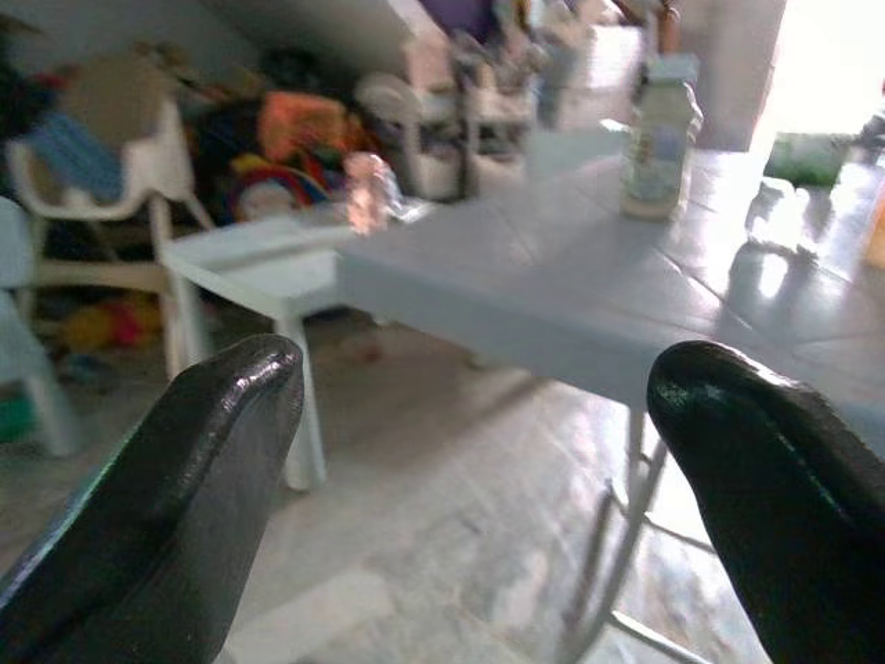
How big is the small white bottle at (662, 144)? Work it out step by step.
Physical span ≈ 13.6 cm
Edge pixels: (649, 217), (680, 54)
Span in pixels = sqrt((680 - 649)^2 + (217 - 54)^2) = 166 px
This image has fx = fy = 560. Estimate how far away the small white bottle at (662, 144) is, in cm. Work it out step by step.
Depth = focal length * physical span / span in pixels = 560 * 13.6 / 166 = 45.9 cm
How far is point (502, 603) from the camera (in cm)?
92.9
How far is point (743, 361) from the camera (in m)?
0.087
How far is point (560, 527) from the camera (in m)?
1.058
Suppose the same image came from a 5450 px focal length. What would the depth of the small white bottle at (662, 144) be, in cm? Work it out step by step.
Depth = focal length * physical span / span in pixels = 5450 * 13.6 / 166 = 446.5 cm
